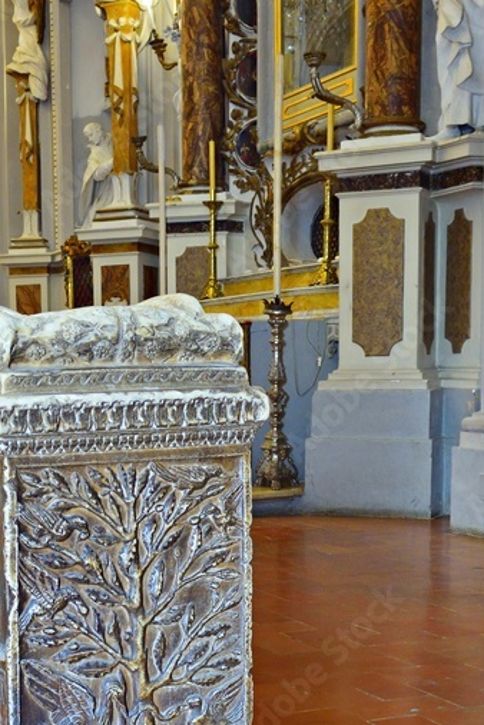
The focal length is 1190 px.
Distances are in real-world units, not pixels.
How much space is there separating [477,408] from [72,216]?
23.3ft

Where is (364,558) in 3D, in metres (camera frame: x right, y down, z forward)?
(0.59, 0.94, 5.70)

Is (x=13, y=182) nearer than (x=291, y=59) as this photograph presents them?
No

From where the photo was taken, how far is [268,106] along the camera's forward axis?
9.98 metres

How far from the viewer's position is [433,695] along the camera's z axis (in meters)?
3.42

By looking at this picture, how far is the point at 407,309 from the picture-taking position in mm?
7249

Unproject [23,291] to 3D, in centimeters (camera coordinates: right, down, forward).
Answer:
(-246, -80, 1338)

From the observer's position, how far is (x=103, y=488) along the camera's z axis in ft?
6.10

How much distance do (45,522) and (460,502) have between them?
4.81 meters

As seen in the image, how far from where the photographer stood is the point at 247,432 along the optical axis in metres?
1.97

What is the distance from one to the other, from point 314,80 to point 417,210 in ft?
4.52

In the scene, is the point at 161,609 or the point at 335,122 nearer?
the point at 161,609

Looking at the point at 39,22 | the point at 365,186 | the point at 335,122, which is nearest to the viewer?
the point at 365,186

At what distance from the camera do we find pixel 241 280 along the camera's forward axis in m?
9.56

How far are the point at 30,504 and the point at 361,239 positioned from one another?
5.82 m

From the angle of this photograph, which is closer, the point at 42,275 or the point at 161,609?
the point at 161,609

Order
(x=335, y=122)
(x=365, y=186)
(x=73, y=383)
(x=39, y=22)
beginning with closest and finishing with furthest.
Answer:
(x=73, y=383) → (x=365, y=186) → (x=335, y=122) → (x=39, y=22)

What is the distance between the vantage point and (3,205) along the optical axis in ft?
45.2

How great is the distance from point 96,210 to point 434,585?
293 inches

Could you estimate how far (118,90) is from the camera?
37.9ft

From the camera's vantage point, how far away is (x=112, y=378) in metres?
1.85

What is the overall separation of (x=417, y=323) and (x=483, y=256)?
0.71m

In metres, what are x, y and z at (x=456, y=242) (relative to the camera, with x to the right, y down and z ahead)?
(1.28, -0.72, 7.25)
